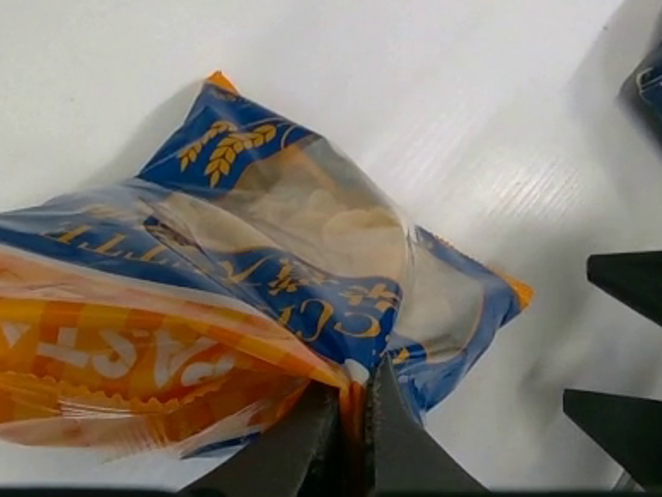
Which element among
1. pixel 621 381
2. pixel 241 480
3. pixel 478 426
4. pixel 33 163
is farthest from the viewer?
pixel 621 381

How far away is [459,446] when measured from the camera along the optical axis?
35.6cm

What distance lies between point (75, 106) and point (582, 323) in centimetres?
30.2

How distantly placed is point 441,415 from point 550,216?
14.0cm

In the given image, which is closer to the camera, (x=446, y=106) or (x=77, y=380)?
(x=77, y=380)

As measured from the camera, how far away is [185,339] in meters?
0.14

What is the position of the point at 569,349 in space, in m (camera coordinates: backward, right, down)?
(-0.393, 0.144, 0.061)

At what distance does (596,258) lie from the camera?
0.27 metres

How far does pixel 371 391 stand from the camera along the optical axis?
4.79 inches

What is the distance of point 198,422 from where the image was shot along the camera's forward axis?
144mm

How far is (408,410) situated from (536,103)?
338mm

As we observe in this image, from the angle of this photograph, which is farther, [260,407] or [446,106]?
[446,106]

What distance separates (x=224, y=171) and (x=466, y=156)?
15.9 cm

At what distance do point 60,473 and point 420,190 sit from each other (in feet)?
0.73

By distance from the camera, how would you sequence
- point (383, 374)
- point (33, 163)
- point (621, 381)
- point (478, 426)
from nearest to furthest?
point (383, 374), point (33, 163), point (478, 426), point (621, 381)

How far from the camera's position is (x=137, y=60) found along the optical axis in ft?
1.05

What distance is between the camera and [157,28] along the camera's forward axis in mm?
326

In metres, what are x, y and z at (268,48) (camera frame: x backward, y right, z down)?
(-0.345, -0.030, -0.099)

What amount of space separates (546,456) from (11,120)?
32.4cm

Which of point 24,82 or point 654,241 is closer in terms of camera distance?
point 24,82

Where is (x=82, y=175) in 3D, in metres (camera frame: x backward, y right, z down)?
(-0.304, -0.108, -0.032)

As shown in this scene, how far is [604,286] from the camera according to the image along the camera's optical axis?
0.866 ft

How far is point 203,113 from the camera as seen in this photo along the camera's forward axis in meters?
0.31
